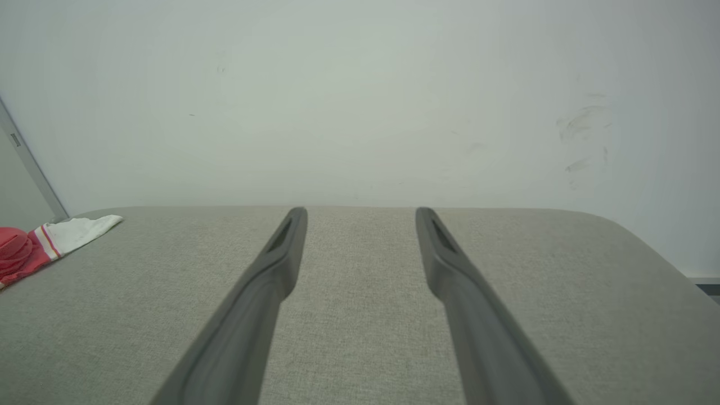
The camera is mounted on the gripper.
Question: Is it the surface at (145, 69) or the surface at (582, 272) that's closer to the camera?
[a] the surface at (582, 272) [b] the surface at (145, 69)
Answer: [a] the surface at (582, 272)

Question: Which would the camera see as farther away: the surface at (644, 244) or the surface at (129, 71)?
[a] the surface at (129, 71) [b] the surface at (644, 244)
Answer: [a] the surface at (129, 71)

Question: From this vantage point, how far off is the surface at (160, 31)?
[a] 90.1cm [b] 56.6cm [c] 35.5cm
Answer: [b] 56.6cm

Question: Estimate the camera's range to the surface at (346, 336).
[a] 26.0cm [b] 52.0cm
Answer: [a] 26.0cm

